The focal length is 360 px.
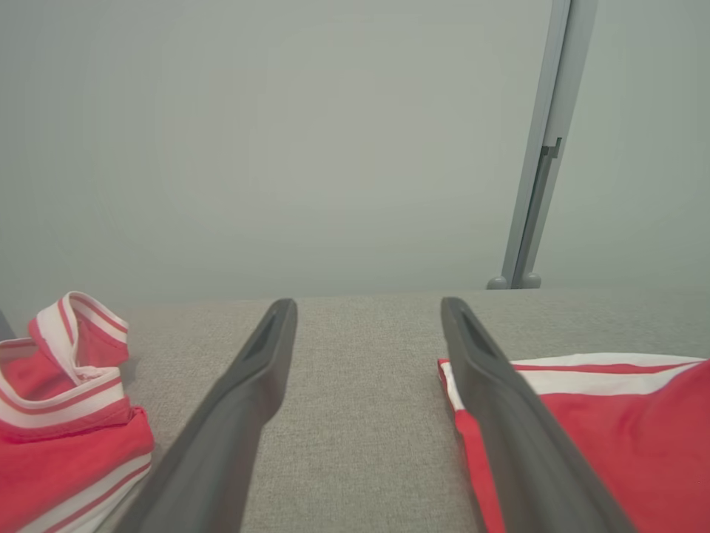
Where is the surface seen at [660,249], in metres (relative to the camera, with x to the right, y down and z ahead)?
(0.649, -0.038, 0.724)

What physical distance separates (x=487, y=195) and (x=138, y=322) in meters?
0.573

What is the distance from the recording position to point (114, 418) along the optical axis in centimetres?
20.0

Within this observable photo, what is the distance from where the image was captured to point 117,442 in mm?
193

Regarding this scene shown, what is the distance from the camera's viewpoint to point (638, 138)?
2.068ft

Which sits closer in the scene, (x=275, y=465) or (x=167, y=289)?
(x=275, y=465)

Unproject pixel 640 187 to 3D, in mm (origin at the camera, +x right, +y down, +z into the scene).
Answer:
(550, -153, 667)

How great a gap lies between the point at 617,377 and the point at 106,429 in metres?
0.330

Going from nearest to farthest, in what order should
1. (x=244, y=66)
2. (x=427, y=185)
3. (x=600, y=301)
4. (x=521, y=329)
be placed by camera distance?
1. (x=521, y=329)
2. (x=600, y=301)
3. (x=244, y=66)
4. (x=427, y=185)

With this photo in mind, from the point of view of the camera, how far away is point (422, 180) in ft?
2.093

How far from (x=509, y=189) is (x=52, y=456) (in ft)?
2.257

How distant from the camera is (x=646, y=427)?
0.631ft

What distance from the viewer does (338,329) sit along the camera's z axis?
0.345 m

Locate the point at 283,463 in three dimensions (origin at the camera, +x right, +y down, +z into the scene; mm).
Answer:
(-43, 118, 213)

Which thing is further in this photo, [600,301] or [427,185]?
[427,185]

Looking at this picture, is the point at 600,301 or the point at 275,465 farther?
the point at 600,301

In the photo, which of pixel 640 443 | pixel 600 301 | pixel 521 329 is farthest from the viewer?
pixel 600 301

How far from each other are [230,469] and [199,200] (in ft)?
2.047

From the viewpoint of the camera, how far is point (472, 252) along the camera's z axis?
27.69 inches

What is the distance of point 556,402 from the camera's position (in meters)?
0.224

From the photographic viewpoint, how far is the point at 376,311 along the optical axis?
1.238 ft

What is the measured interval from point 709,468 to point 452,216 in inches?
21.59

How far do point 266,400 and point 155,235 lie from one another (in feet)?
2.129
